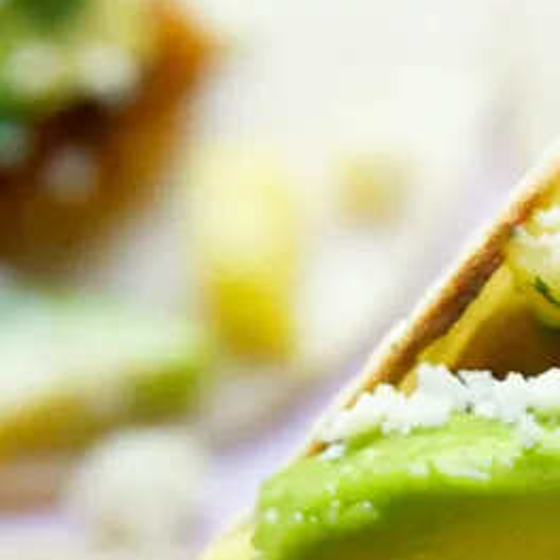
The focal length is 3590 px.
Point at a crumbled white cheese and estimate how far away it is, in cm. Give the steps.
Position in the image: (141, 488)
Edges: (73, 516), (208, 461)
Apparent size = √((208 − 73)² + (516 − 461)²) = 146 px
True size ≈ 1.4 cm
Depth = focal length × true size ÷ apparent size = 3590 × 1.4 ÷ 146 = 34.4 cm
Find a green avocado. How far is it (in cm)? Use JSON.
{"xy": [435, 522], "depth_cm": 22.5}
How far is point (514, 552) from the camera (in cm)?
22.8
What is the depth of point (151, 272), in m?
0.37
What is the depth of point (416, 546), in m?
0.23
